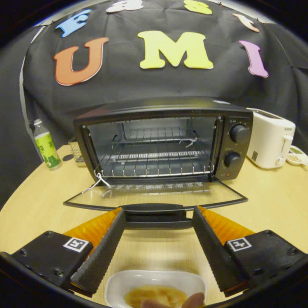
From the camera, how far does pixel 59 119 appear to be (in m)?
0.585

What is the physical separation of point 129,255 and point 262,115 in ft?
1.653

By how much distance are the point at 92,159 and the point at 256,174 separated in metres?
0.406

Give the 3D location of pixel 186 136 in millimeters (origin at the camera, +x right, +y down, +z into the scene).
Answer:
(108, -68, 451)

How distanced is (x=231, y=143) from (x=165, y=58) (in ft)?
1.824

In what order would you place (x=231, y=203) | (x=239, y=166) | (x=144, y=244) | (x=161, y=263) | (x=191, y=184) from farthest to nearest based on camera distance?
(x=191, y=184), (x=239, y=166), (x=231, y=203), (x=144, y=244), (x=161, y=263)

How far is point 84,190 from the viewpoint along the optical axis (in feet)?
1.024

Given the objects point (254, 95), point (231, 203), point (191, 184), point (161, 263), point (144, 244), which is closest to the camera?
point (161, 263)

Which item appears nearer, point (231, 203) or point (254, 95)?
point (231, 203)

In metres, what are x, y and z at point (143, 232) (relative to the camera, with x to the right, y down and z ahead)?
(-0.020, 0.154, 0.205)

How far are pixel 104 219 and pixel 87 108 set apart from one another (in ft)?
2.023

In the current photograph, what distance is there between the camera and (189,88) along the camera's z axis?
1.798 feet

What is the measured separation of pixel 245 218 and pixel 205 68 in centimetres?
68.2

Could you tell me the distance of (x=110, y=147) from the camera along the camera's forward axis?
35.9cm

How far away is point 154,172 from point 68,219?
0.235m

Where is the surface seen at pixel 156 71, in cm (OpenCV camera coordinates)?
(0.6, -42.1, 52.0)

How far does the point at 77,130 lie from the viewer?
226 mm

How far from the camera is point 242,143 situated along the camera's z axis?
23.0 cm

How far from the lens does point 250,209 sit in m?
0.211

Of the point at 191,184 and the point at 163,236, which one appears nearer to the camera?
the point at 163,236

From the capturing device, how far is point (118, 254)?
163mm

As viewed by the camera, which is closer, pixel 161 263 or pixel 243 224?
pixel 161 263

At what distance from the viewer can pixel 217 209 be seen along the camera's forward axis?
231 millimetres
